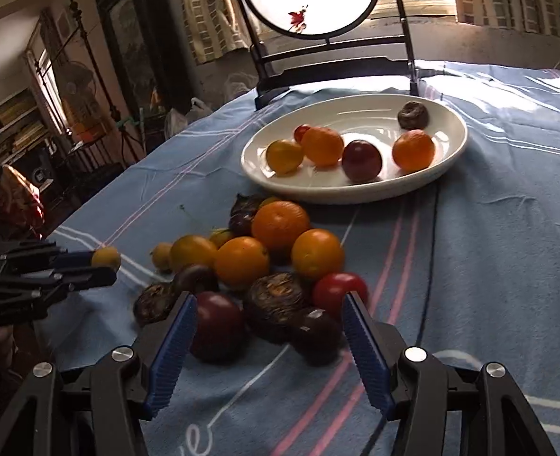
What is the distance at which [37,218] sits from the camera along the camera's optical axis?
6.683ft

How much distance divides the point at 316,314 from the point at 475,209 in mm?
156

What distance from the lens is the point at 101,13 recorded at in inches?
52.94

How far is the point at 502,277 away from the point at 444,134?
7.90 inches

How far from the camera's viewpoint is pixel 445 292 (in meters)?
0.15

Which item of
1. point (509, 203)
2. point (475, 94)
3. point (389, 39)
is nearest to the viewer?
point (509, 203)

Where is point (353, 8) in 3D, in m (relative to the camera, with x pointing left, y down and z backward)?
(-0.153, -0.441, -0.456)

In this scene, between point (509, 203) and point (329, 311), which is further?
point (509, 203)

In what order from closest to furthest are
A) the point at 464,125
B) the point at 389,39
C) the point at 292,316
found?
the point at 292,316 < the point at 464,125 < the point at 389,39

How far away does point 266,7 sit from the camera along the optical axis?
0.50 meters

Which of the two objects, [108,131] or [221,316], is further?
[108,131]

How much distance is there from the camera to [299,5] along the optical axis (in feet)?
1.59

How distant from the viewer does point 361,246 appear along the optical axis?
0.696 ft

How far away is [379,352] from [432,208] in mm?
174

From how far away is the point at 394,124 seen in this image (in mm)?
346

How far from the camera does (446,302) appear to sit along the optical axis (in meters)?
0.14

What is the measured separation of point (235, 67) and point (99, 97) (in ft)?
4.42

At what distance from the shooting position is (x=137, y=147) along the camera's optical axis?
1.99 meters

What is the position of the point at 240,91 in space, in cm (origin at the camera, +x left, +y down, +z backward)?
(18.6, -64.4, -127.1)

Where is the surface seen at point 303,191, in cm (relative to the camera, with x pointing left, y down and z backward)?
(-1.8, -2.9, -22.8)

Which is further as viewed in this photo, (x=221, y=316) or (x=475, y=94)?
(x=475, y=94)

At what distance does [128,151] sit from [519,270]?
2.53 m

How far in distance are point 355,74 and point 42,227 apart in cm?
298.2
